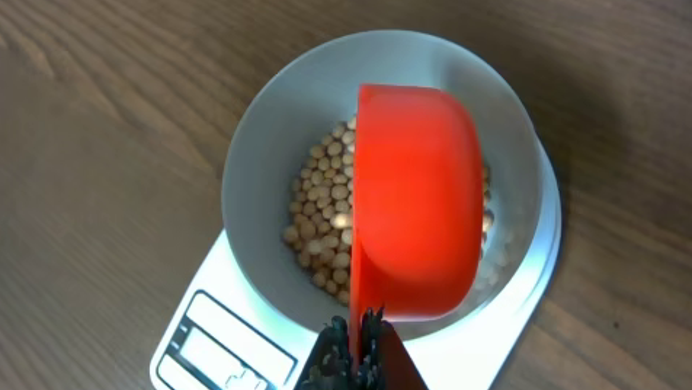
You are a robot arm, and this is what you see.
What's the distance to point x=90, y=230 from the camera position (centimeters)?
30.5 cm
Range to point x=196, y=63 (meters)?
0.310 m
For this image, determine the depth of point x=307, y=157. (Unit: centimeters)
22.7 cm
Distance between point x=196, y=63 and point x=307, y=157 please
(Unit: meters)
0.134 m
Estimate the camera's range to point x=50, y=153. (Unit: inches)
12.9 in
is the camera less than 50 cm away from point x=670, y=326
yes
